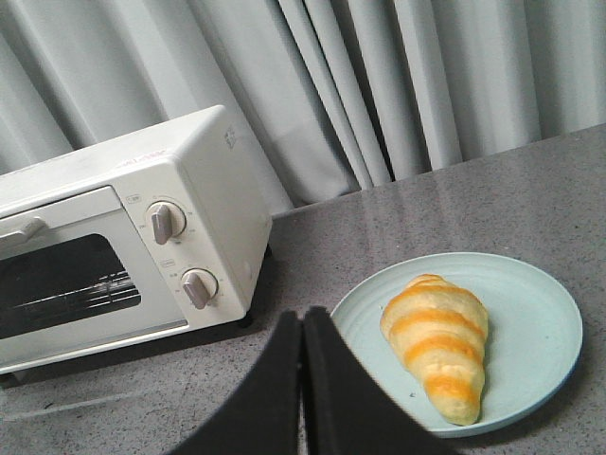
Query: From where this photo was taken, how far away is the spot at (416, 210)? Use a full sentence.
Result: Along the camera's viewing axis, the spot at (416, 210) is 60.6 centimeters out.
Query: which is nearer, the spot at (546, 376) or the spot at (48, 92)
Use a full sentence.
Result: Comparing the spot at (546, 376) with the spot at (48, 92), the nearer to the camera is the spot at (546, 376).
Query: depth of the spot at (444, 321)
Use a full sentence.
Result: Along the camera's viewing axis, the spot at (444, 321) is 34.7 centimeters out.
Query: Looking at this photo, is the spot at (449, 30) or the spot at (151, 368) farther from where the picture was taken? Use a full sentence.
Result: Out of the spot at (449, 30) and the spot at (151, 368), the one further from the camera is the spot at (449, 30).
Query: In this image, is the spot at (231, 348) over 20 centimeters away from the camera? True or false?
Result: True
